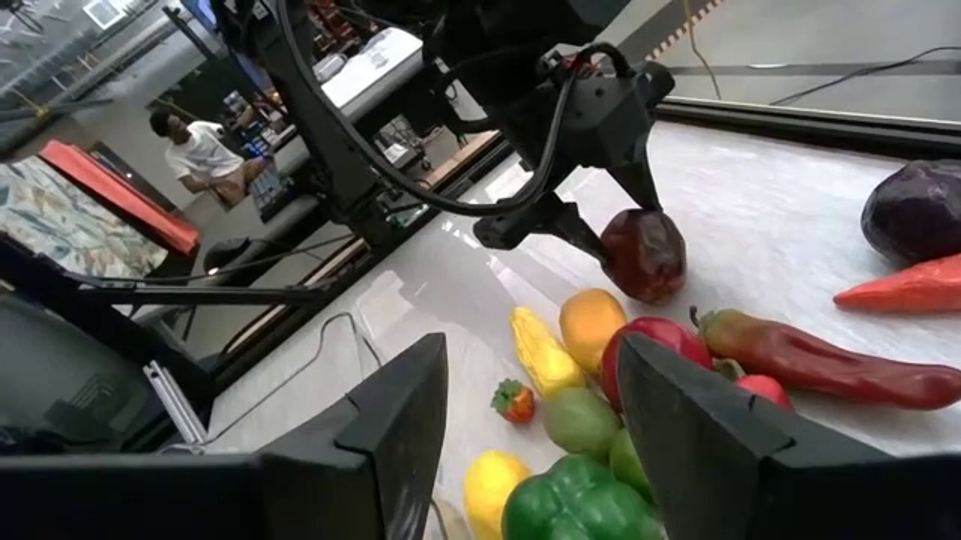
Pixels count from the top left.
Q: How far across, left or right, is the orange carrot from the jaws?
Options: 239 millimeters left | 239 millimeters right
A: 239 millimeters right
Q: What vertical offset, in the gripper frame, lies between the long red chilli and the gripper's approach axis?
Options: 86 millimeters down | 86 millimeters up
A: 86 millimeters down
Q: Forward distance along the gripper's pointing direction, fingertips to the long red chilli?
Options: 269 millimeters | 79 millimeters | 146 millimeters | 43 millimeters
A: 146 millimeters
Q: whats the distance gripper tips -> the round orange fruit
Options: 185 millimeters | 272 millimeters
A: 272 millimeters
Q: Please state the horizontal and vertical adjustment that aligns the gripper's axis with the green bell pepper.
Options: 34 millimeters left / 131 millimeters up | 34 millimeters left / 131 millimeters down | 34 millimeters right / 131 millimeters up | 34 millimeters right / 131 millimeters down
A: 34 millimeters right / 131 millimeters down
Q: Left or right: which way must the jaws travel to line up with the dark purple round vegetable?
Options: right | left
A: right
Q: Say whether the yellow corn cob is left of the gripper.
Options: Yes | No
A: No
Q: how much do we shift the wrist sideways to center the fingers on the long red chilli
Options: 178 millimeters left | 178 millimeters right
A: 178 millimeters right
